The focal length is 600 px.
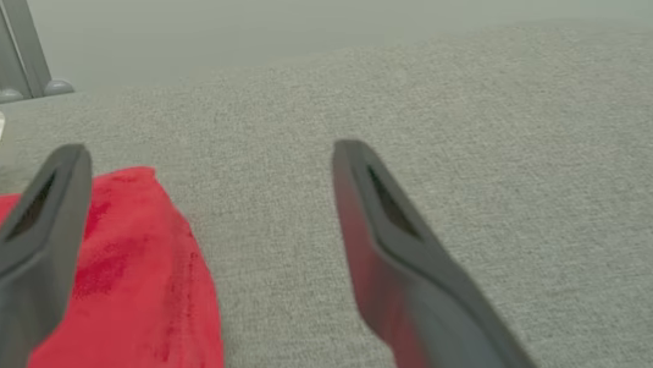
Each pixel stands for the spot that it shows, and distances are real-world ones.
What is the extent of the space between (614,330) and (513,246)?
0.05 metres

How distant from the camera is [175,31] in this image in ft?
2.42

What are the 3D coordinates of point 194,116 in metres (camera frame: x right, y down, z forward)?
(-0.085, -0.043, 0.386)

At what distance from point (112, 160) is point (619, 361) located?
0.26 m

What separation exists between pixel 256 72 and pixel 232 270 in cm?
21.2

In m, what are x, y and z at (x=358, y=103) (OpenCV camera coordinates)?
(0.019, -0.050, 0.389)

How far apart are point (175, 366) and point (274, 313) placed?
0.05 meters

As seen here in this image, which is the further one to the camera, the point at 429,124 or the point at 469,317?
the point at 429,124

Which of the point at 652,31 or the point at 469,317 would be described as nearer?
the point at 469,317

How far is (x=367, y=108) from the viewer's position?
1.254 feet

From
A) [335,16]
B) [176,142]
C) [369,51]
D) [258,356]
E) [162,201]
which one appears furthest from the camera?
[335,16]

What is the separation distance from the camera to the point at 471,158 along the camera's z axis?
33.7 centimetres

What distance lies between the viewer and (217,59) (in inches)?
30.34

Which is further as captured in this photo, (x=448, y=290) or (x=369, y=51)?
(x=369, y=51)

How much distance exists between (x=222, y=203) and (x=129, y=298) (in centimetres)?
8.4

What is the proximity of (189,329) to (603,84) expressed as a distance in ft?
0.96

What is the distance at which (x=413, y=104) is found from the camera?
0.39 meters

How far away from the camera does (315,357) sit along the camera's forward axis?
239mm

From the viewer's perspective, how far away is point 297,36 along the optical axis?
77.9 cm

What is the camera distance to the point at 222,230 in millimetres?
292

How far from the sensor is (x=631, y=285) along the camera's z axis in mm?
268

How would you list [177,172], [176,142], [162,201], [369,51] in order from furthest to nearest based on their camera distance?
1. [369,51]
2. [176,142]
3. [177,172]
4. [162,201]

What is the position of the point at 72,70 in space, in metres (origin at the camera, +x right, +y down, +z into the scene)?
(-0.328, -0.146, 0.735)
